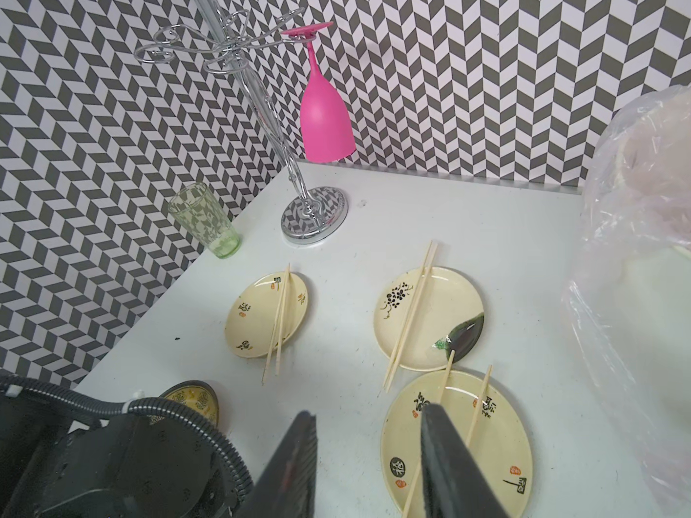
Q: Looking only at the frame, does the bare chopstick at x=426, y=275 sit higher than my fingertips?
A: Yes
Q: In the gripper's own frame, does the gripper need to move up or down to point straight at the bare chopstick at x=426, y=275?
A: Down
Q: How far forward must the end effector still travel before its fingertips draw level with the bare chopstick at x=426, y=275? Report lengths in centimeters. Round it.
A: 36 cm
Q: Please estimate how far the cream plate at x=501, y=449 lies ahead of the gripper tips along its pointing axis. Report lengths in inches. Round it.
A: 6 in
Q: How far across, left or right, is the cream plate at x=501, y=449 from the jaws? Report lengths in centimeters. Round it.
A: 16 cm right
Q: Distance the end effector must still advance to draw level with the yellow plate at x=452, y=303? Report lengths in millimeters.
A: 318 mm
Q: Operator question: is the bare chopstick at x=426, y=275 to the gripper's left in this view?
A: No
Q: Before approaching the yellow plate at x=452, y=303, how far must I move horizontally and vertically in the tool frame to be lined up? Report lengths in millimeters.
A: 149 mm right and 199 mm down
